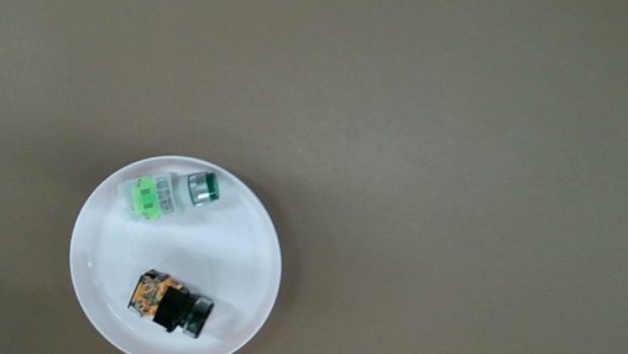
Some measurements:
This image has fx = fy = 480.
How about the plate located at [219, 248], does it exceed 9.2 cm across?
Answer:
yes
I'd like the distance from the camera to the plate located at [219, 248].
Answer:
approx. 16.6 in
